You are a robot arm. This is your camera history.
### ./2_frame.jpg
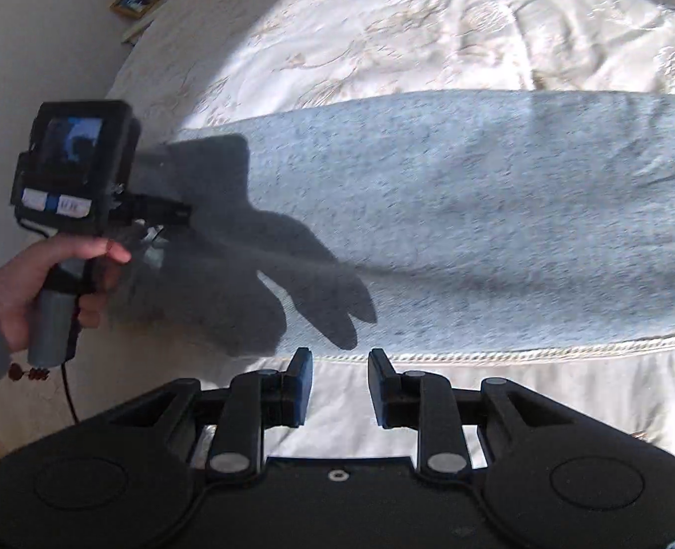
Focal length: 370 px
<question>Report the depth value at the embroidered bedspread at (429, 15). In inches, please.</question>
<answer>Approx. 11.7 inches.</answer>
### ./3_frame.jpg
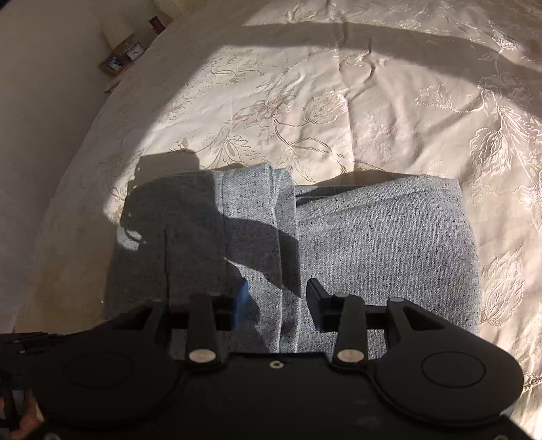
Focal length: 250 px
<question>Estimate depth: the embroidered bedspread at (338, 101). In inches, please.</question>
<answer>Approx. 10.0 inches.</answer>
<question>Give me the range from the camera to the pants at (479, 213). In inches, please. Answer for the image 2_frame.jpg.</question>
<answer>Approx. 7.5 inches.</answer>
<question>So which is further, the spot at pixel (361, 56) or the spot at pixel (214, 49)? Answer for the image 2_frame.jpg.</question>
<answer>The spot at pixel (214, 49).</answer>
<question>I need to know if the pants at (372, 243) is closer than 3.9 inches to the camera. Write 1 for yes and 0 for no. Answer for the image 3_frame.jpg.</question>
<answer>0</answer>
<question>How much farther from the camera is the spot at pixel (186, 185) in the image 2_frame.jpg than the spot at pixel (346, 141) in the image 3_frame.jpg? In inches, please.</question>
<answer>2.9 inches.</answer>
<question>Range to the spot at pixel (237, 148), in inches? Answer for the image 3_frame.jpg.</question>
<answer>Approx. 10.9 inches.</answer>
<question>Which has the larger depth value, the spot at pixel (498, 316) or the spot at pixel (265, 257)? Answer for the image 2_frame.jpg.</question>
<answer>The spot at pixel (265, 257).</answer>
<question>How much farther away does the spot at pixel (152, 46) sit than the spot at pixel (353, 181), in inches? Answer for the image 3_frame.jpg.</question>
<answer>Approx. 25.2 inches.</answer>
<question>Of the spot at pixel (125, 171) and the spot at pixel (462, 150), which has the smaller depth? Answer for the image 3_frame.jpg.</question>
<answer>The spot at pixel (462, 150).</answer>
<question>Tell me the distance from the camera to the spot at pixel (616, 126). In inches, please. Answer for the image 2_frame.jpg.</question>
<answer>Approx. 6.5 inches.</answer>
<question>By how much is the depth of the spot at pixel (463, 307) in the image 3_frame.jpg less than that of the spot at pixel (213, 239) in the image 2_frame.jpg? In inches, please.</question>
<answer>6.0 inches.</answer>
